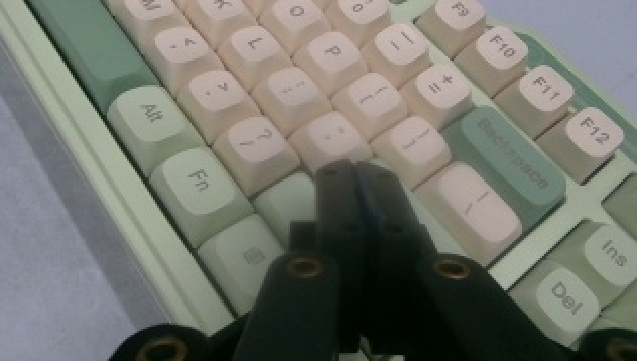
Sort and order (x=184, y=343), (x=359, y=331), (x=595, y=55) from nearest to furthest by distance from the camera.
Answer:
(x=184, y=343)
(x=359, y=331)
(x=595, y=55)

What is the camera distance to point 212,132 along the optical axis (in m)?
0.12

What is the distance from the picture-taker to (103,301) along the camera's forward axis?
4.55 inches

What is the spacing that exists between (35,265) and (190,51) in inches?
2.84

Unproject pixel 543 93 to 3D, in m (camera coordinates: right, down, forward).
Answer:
(0.068, -0.026, 0.134)

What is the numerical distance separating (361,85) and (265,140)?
0.04 m

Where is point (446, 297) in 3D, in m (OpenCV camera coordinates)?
(0.019, 0.017, 0.065)

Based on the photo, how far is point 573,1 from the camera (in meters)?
0.23

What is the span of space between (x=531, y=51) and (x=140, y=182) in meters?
0.14

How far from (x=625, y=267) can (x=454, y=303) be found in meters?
0.08

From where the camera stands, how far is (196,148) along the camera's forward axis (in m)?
0.11

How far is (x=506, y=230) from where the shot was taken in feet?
0.37

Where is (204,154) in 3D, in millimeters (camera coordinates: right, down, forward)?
(-29, -7, 111)

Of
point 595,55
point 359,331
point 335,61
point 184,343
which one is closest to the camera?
point 184,343

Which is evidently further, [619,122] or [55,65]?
[619,122]

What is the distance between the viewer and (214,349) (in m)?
0.06

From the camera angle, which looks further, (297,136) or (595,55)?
(595,55)

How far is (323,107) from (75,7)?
0.256ft

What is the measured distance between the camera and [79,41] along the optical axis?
0.397ft

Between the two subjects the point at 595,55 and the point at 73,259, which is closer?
the point at 73,259

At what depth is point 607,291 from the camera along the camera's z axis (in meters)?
0.11

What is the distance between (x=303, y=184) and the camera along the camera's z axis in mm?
106

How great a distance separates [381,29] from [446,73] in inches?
1.02
